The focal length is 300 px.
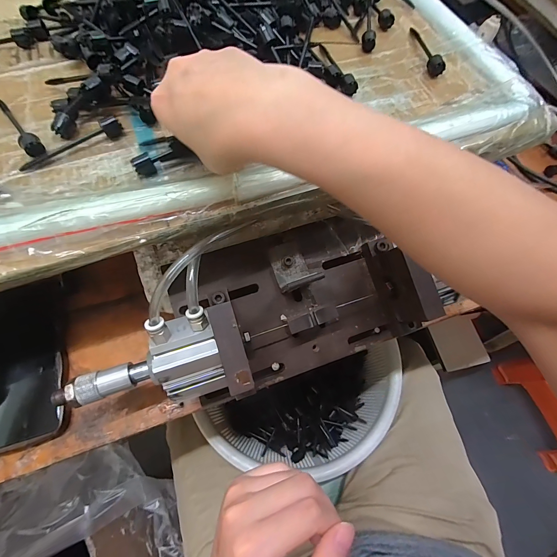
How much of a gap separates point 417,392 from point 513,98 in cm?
41.2

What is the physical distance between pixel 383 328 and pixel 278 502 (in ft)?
0.66

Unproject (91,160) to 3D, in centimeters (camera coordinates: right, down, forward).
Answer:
(-15.9, -10.1, 25.4)

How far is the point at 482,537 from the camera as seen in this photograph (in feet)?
1.19

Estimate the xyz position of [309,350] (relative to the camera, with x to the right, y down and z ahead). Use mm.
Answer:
(32, 74, 308)

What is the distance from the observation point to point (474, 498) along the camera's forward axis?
1.289 ft

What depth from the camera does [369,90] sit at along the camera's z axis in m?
0.31

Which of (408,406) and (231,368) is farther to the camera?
(408,406)

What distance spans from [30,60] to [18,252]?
0.23 meters

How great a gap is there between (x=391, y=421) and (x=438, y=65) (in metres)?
0.47

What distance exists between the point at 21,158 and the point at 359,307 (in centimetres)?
33.9

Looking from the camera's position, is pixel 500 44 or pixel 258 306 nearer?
pixel 258 306

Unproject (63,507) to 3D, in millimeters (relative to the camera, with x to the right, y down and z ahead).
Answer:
(-306, 325, 423)

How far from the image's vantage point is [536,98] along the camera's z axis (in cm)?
29.8

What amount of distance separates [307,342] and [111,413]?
0.686ft

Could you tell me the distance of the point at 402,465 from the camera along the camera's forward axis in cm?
41.1

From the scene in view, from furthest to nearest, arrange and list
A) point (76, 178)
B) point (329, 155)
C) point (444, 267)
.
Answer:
point (76, 178) > point (444, 267) > point (329, 155)

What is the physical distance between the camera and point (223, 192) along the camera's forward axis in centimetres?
22.9

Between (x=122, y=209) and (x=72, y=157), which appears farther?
(x=72, y=157)

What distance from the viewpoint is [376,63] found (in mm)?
331

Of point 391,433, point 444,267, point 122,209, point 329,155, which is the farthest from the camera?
point 391,433

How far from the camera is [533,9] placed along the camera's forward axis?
515 mm

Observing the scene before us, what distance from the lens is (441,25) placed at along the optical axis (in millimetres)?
355
